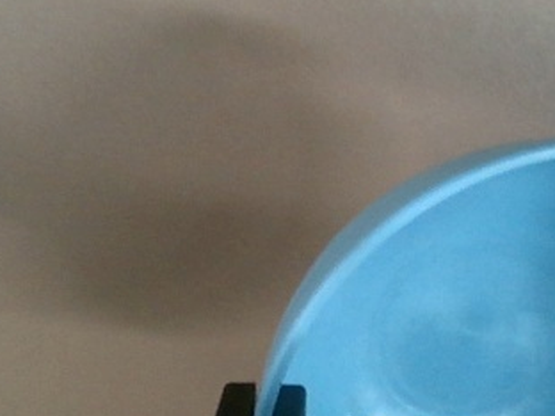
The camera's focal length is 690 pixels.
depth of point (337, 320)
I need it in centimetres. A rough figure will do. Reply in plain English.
From the lens, point (337, 320) is about 17 centimetres away.

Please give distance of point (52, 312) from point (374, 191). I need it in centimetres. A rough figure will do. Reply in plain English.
Point (374, 191) lies at a distance from point (52, 312) of about 15 centimetres.

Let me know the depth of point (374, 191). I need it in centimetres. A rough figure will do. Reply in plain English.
The camera sees point (374, 191) at a depth of 29 centimetres.

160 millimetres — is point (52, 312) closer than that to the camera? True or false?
false

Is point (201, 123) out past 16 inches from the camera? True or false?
false

